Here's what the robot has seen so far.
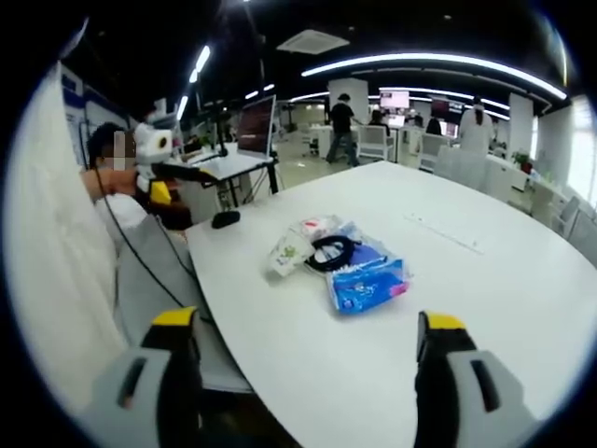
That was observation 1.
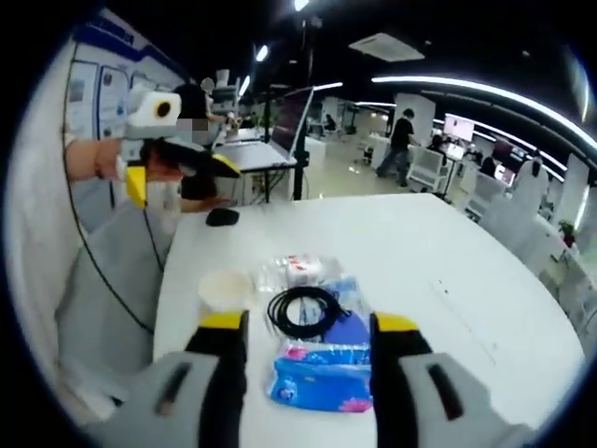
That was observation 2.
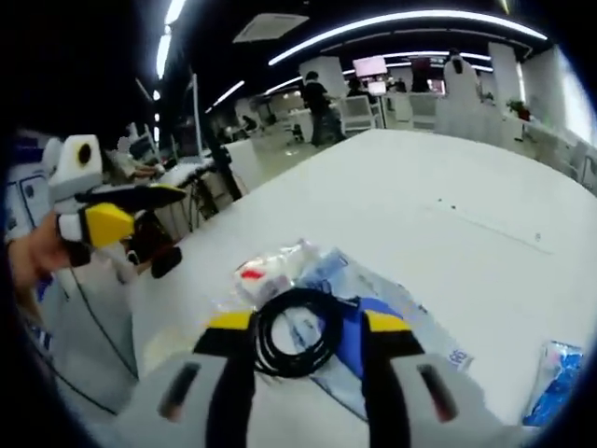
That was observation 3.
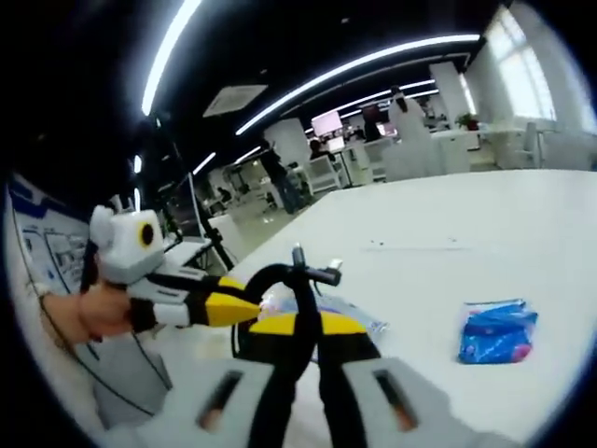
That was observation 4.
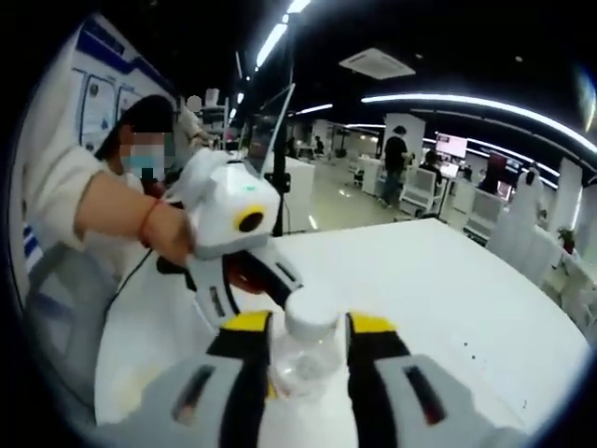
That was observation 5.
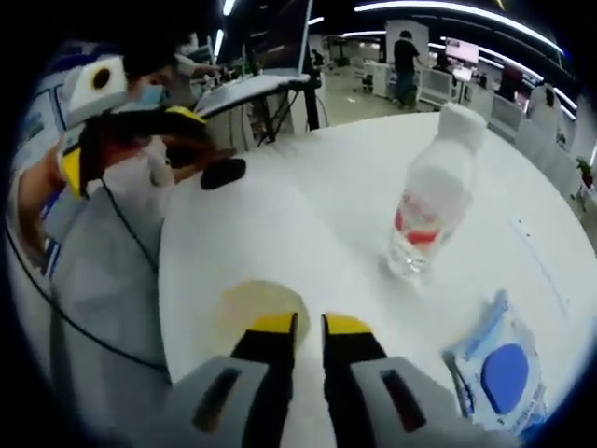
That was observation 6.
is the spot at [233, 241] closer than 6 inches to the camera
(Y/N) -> N
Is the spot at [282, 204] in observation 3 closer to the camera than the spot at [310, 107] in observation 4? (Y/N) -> Y
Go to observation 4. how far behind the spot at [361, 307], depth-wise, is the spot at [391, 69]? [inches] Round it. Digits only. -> 120
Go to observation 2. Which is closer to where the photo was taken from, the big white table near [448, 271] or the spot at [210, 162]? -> spot at [210, 162]
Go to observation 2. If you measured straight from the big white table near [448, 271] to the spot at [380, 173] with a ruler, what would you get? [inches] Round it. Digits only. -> 144
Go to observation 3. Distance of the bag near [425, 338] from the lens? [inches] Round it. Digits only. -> 6
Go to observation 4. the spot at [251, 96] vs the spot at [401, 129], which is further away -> spot at [251, 96]
